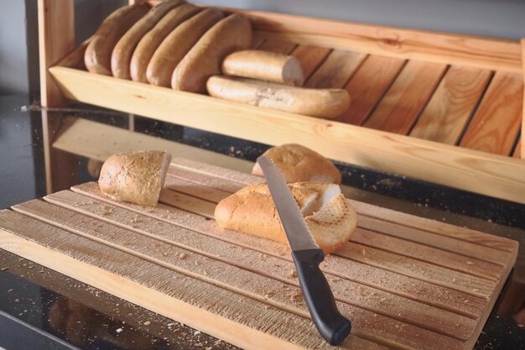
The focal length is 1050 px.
Input: What's the range from the camera to the baguette at (280,96) (feet)? No need to be exact. Answer in JSON.
Output: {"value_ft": 6}
Input: check: width of the black knife handle at (319,296) < 0.04ft? Answer in JSON.
Output: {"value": false}
